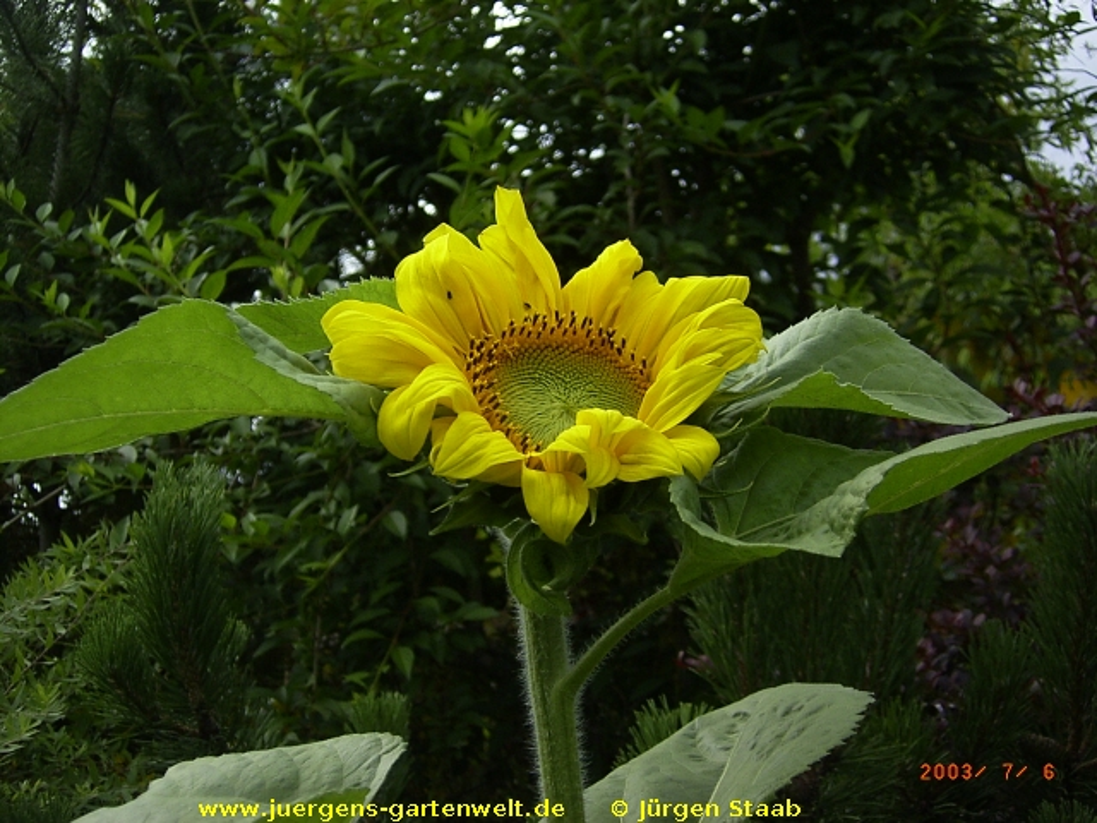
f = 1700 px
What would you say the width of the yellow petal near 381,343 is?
The yellow petal near 381,343: about 2.6 cm.
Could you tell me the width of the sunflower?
About 14.2 cm across.
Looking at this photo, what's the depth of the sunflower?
That's 59.4 cm.
